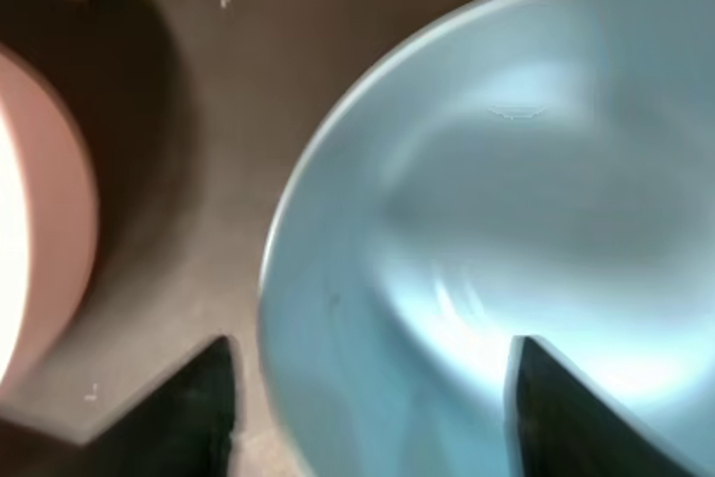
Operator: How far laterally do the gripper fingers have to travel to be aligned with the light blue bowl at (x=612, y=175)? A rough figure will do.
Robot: Right 0.06 meters
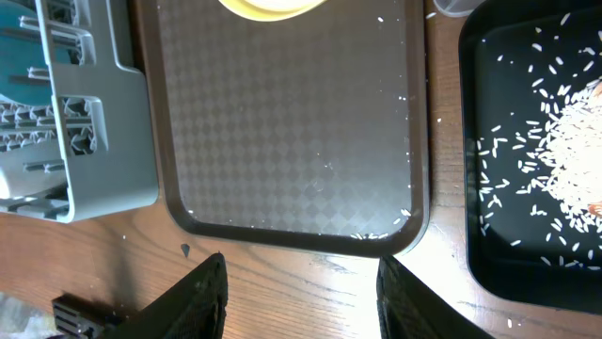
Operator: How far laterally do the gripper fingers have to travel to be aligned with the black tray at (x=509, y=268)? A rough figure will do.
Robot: Right 0.15 meters
